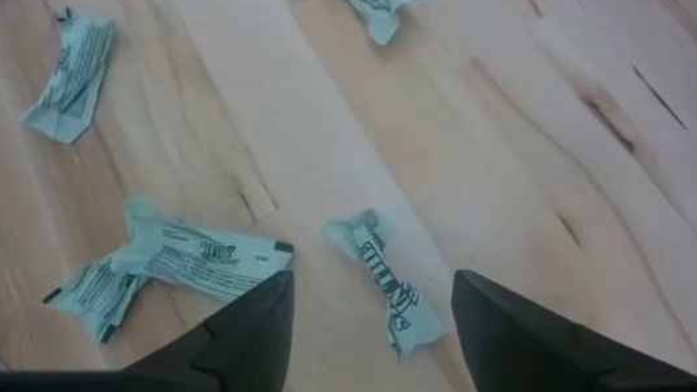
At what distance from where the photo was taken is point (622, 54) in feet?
0.555

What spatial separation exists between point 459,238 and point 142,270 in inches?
4.50

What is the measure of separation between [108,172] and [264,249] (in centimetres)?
8.0

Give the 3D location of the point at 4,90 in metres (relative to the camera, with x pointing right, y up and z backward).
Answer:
(-0.160, 0.049, -0.194)

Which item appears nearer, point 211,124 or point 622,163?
point 622,163

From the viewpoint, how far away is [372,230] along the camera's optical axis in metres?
0.139

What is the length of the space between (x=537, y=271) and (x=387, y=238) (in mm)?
54

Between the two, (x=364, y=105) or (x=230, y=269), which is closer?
(x=230, y=269)

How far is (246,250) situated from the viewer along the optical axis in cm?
15.5

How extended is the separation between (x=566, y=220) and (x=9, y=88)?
9.68 inches

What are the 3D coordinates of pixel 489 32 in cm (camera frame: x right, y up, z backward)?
(5.7, 6.6, -17.7)

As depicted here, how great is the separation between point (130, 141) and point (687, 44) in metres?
0.225

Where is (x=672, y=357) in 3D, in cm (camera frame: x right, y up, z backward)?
(10.7, -5.3, -14.1)

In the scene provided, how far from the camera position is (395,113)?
0.565 feet

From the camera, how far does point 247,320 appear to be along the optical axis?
74 mm

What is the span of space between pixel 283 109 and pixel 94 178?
0.086 metres

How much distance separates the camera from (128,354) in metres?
0.158

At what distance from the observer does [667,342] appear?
142 millimetres

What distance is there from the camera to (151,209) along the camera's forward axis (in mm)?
154

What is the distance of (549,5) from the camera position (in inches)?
6.99
